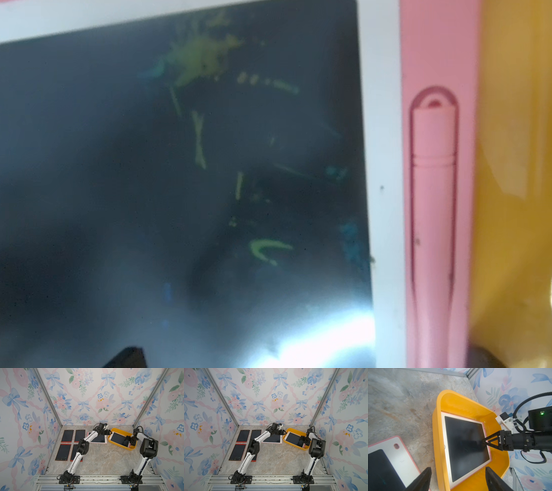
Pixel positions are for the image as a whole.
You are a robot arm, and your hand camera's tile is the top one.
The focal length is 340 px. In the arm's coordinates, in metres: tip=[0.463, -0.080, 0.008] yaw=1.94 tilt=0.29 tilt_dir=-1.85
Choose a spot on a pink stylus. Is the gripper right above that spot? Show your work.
Pink stylus: pixel (433, 239)
Going straight down, the gripper lands at: (311, 367)
Offset right in the image ≈ 0.028 m
Offset up in the image ≈ 0.042 m
Image right, in the arm's axes = (cos(yaw), sin(yaw)) = (cos(1.94), sin(1.94)) = (-0.361, 0.933)
Image up, in the arm's axes = (-sin(yaw), cos(yaw)) = (-0.933, -0.361)
Move = offset right × image right + offset up × image up = 0.028 × (-0.361, 0.933) + 0.042 × (-0.933, -0.361) = (-0.049, 0.011) m
New position = tip + move = (0.463, -0.080) + (-0.049, 0.011) = (0.414, -0.069) m
Length of the move = √((-0.049)² + 0.011²) = 0.050 m
Lined up (within 0.02 m)? 0.050 ≥ 0.02, so no
